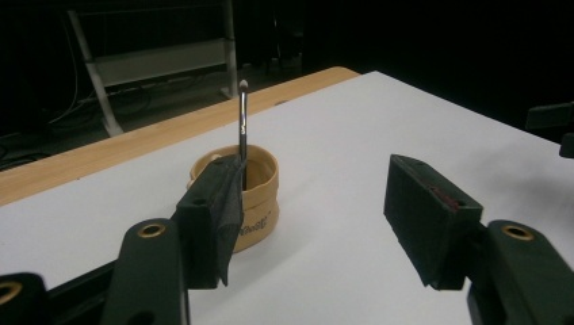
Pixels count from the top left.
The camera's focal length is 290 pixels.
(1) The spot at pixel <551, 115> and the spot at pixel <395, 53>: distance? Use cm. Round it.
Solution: Close to 67 cm.
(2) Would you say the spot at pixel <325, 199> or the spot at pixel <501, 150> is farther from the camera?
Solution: Probably the spot at pixel <501, 150>.
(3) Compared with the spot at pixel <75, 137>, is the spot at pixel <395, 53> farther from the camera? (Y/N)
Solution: N
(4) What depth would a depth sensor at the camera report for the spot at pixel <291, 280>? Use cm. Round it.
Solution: I'd estimate 27 cm.
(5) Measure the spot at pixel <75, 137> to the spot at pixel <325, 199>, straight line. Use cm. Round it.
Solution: 170 cm or so.
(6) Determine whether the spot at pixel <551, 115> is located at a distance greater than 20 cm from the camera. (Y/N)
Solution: Y
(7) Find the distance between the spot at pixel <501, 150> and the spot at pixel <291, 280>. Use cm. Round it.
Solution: roughly 39 cm
